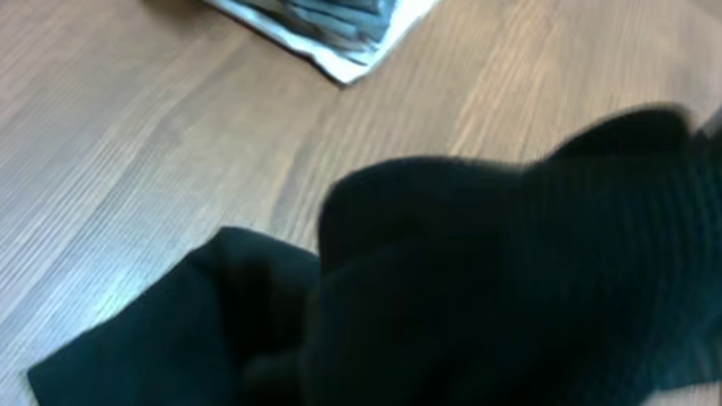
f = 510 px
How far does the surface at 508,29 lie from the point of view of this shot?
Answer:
60.1cm
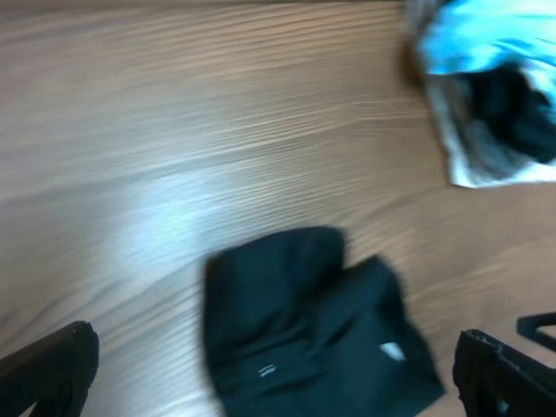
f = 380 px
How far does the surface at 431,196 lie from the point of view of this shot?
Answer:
48.8cm
